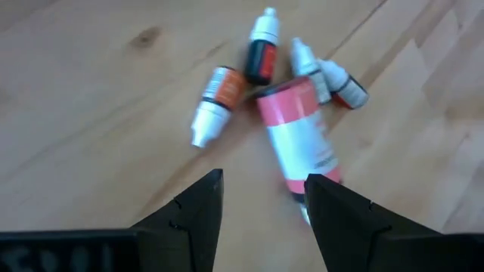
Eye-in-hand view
Input: Is the gripper going to be short of the larger red-labelled bottle at (x=297, y=139) even after moving 9.1 centimetres in the direction it points? Yes or no?
Output: No.
Input: Where do I need to move, side to side and up and down, to be pointing at the larger red-labelled bottle at (x=297, y=139)?
Output: Right 2.1 centimetres, then up 0.6 centimetres.
